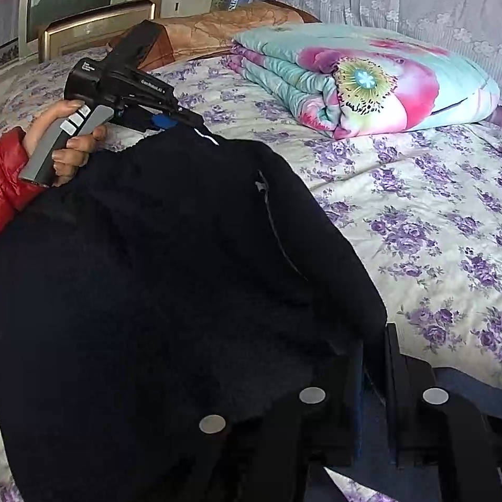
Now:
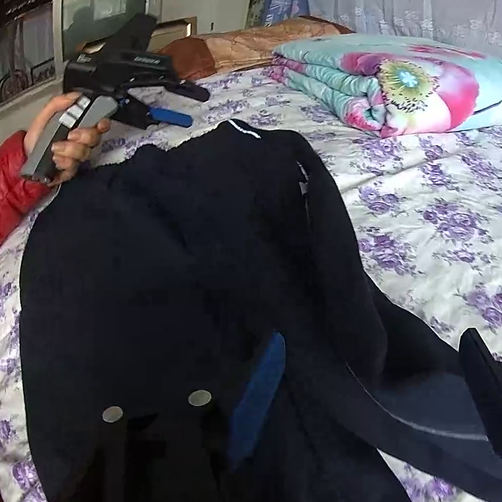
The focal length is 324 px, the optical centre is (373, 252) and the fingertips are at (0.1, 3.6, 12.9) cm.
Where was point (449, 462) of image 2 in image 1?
[391, 477]
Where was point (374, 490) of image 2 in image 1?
out of view
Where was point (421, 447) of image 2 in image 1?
[361, 467]
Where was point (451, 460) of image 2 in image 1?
[390, 478]
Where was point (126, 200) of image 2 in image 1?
[77, 211]
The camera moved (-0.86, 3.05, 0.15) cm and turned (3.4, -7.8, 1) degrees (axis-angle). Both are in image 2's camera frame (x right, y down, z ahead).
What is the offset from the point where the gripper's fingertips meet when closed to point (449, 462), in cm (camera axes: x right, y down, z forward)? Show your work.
Match in image 1: (391, 477)
Lens distortion: too large to triangulate
Depth: about 14.9 cm
Right of the camera: about 4.3 cm
Down from the camera: about 11.7 cm
Offset = (right, down, depth) - fingertips = (4.3, 11.7, 14.9) - (0.1, 3.6, 12.9) = (4.2, 8.1, 2.0) cm
Is that point where the fingertips would close? no
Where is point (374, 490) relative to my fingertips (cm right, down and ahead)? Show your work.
Match in image 1: out of view, so can't triangulate
Depth: about 13.2 cm
Right of the camera: about 0.1 cm
Down from the camera: about 12.1 cm
Offset = (right, down, depth) - fingertips = (0.1, 12.1, 13.2) - (0.1, 3.6, 12.9) = (0.0, 8.5, 0.3) cm
Is that point where the fingertips would close? no
